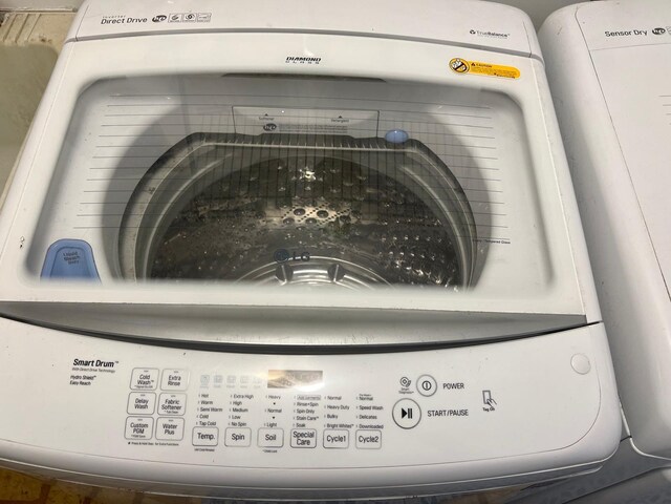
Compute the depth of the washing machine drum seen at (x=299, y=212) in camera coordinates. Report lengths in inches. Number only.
46.8
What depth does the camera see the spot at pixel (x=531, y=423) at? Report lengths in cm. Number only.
95.9
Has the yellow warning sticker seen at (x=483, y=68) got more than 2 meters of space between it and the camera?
No.
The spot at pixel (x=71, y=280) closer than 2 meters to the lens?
Yes.
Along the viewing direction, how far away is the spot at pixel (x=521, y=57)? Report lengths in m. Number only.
1.185
